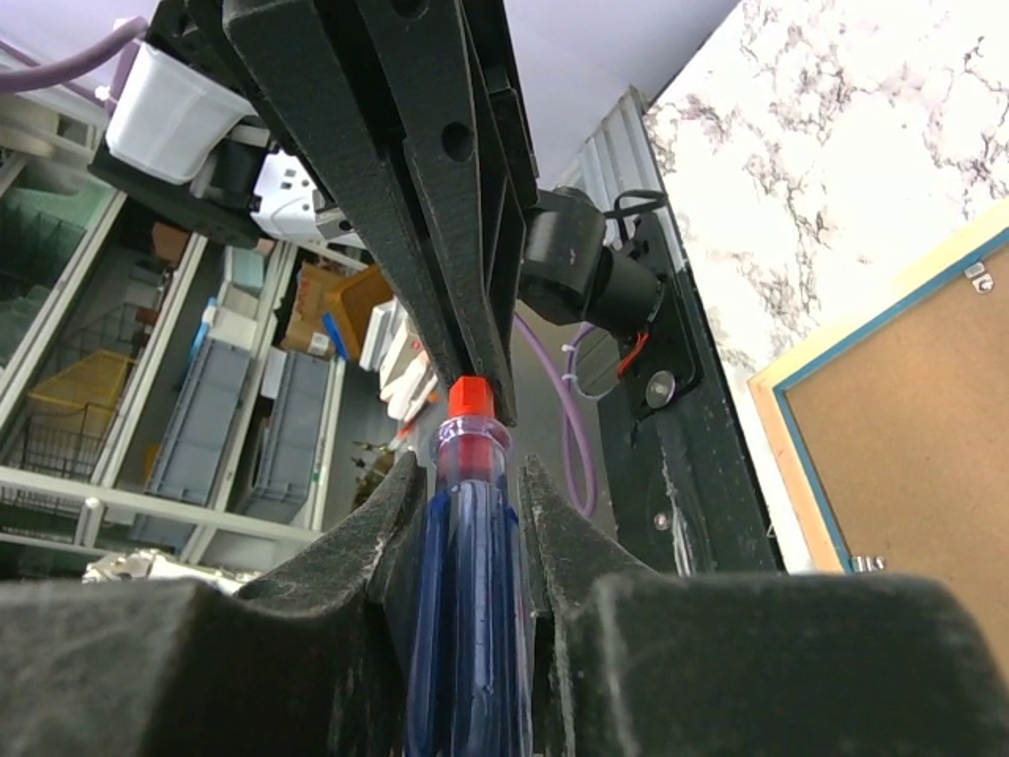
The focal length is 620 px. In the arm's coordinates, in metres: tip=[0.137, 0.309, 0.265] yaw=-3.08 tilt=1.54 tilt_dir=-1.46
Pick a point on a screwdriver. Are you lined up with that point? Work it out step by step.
Screwdriver: at (467, 686)
Going straight down, the gripper lands at: (978, 618)
Gap right in the image ≈ 0.027 m (as if seen from straight overhead; perspective puts the point's pixel left of the landing spot)
Gap up in the image ≈ -0.056 m
Image right, in the arm's axes = (cos(yaw), sin(yaw)) = (cos(-3.08), sin(-3.08)) = (-0.998, -0.062)
Image up, in the arm's axes = (-sin(yaw), cos(yaw)) = (0.062, -0.998)
Move = gap right * image right + gap up * image up = 0.027 * (-0.998, -0.062) + (-0.056) * (0.062, -0.998) = (-0.030, 0.054) m
New position = tip + move = (0.137, 0.309) + (-0.030, 0.054) = (0.107, 0.363) m
Distance to move = sqrt((-0.030)^2 + 0.054^2) = 0.062 m
Lined up (within 0.02 m)? 0.062 >= 0.02, so no
